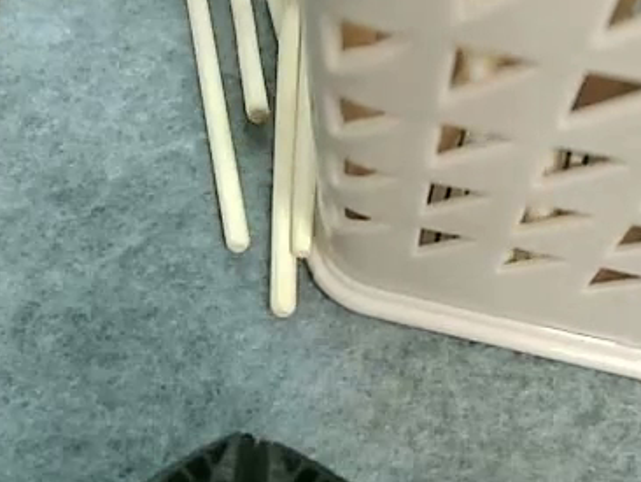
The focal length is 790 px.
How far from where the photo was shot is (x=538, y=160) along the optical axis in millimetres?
116

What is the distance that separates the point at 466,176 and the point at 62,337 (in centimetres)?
9.9

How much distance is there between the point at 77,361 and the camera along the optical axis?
17.1cm

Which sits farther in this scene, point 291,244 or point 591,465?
point 291,244

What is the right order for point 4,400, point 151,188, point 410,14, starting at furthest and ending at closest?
1. point 151,188
2. point 4,400
3. point 410,14

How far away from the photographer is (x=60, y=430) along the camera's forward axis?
6.40 inches

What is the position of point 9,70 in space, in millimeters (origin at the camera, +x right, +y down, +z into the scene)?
(-84, -46, 217)

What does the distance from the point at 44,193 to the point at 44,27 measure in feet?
0.189

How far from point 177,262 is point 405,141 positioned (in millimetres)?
79

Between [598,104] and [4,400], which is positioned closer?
[598,104]

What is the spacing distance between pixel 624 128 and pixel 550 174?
1.6 cm

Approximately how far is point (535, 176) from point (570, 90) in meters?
0.020

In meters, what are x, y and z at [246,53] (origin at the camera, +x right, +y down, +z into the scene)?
(-0.019, -0.049, 0.211)

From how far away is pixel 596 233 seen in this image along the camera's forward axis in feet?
0.424

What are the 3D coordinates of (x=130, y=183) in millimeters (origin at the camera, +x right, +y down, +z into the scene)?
(-47, -14, 196)

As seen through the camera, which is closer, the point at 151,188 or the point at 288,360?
the point at 288,360

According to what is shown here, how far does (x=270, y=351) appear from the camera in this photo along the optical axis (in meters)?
0.171

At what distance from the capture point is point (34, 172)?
7.82 inches

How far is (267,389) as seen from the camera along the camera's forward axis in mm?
166

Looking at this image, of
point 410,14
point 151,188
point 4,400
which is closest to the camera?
point 410,14

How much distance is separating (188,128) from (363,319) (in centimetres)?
7.0

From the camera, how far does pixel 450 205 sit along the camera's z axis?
134mm

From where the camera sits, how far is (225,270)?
18.2 centimetres
